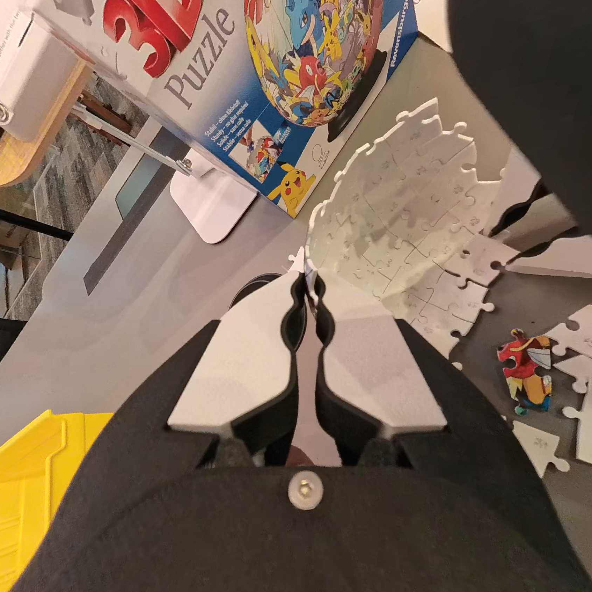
Need depth of the point at (547, 456) from the camera.
[A] 31.1cm
[B] 13.9cm
[C] 20.8cm
[B]
Report the point-to-point distance between the point at (232, 212) and the point at (363, 58).
[A] 44.3cm
[B] 28.6cm
[C] 18.4cm
[C]
I need to know if the point at (119, 268) is closer than 90cm to the camera.
[A] No
[B] Yes
[B]
Is the point at (232, 212) at a shallower depth than the point at (461, 432)?
[A] No
[B] Yes
[A]
